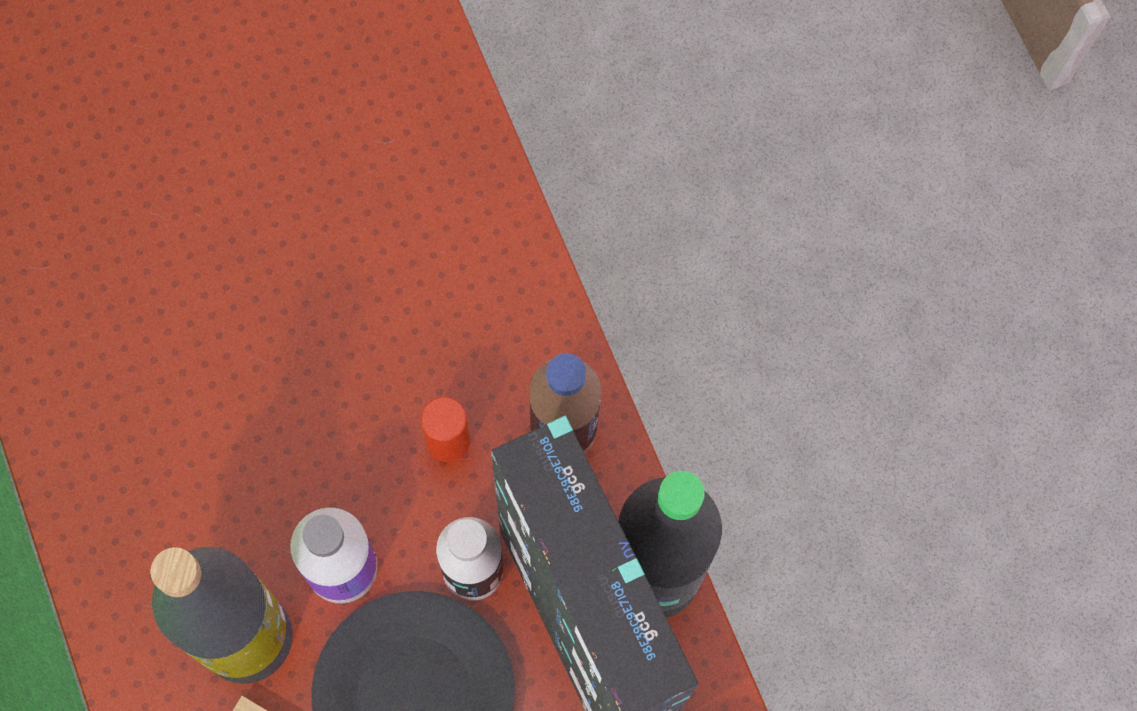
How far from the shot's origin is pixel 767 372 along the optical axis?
252.4 centimetres

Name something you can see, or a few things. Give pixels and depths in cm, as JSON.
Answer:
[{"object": "cylinder", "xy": [445, 428], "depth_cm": 143.7}]

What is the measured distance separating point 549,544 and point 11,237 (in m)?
0.636

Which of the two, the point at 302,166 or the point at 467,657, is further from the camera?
the point at 302,166

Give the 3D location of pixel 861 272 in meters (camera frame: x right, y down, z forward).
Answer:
(0.421, -0.119, 2.571)

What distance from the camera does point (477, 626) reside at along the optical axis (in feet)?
4.751

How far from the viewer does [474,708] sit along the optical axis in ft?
4.719

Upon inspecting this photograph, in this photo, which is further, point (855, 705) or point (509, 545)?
point (855, 705)

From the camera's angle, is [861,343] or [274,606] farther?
[861,343]

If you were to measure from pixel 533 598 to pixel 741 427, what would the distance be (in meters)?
1.087

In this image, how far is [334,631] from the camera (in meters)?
1.443

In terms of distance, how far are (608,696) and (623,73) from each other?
5.299 ft

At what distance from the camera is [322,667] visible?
1.435m

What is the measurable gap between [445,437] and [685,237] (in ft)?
3.942

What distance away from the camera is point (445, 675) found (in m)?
1.448

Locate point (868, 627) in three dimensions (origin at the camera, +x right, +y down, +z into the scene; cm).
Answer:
(40.6, 36.9, 241.9)

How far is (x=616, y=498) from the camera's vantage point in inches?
58.96

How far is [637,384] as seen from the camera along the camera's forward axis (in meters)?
2.516
